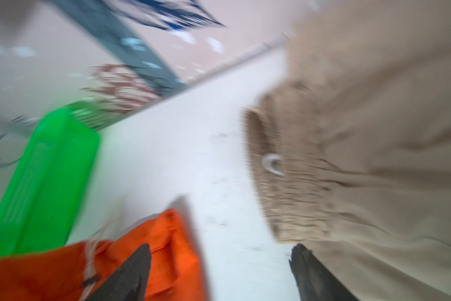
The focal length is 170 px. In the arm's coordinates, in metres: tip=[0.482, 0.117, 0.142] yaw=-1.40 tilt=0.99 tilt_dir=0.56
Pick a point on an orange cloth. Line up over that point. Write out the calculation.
Orange cloth: at (32, 282)
Spot straight below the gripper: (277, 242)
Error right in the image ~ -0.332 m
Error up in the image ~ -0.047 m
Image right, in the arm's axes = (cos(yaw), sin(yaw)) = (cos(-1.40), sin(-1.40)) = (0.170, -0.985)
Image up, in the arm's axes = (-sin(yaw), cos(yaw)) = (0.985, 0.170)
Move = error right * image right + error up * image up = -0.332 * (0.170, -0.985) + (-0.047) * (0.985, 0.170) = (-0.103, 0.319) m
Goal = tip + move = (0.482, 0.117) + (-0.103, 0.319) = (0.379, 0.436) m
Distance to move = sqrt((-0.103)**2 + 0.319**2) = 0.335 m
Lined up before the move (within 0.02 m)? 0.335 >= 0.02, so no
